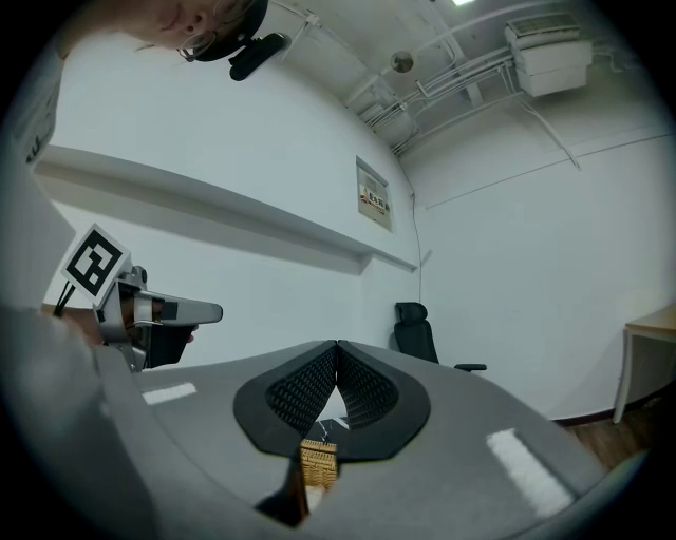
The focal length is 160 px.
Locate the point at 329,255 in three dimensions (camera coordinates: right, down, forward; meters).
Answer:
(-0.059, -0.043, 0.920)

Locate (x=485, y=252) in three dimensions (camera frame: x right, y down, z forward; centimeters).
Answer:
(118.9, -8.6, 102.3)

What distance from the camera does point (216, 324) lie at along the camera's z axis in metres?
0.485

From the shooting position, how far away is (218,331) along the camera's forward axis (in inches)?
19.03

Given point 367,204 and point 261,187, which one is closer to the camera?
point 261,187

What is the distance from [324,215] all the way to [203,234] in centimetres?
53.3

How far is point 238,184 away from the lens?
486 mm

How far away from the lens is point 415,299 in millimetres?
1345

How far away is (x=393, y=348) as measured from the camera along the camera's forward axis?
999mm

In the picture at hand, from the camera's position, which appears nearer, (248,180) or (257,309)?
(248,180)

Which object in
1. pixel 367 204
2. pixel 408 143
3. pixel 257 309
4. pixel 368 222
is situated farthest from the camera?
pixel 408 143

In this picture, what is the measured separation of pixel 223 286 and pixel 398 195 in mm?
1558

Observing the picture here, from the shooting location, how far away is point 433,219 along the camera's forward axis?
1.416 m

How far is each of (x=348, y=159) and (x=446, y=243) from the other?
1.107m

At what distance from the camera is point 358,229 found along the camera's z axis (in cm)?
89.4

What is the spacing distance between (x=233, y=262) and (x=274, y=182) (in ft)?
1.192

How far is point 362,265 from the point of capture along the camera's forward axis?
1065 millimetres

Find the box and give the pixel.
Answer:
(316, 462)
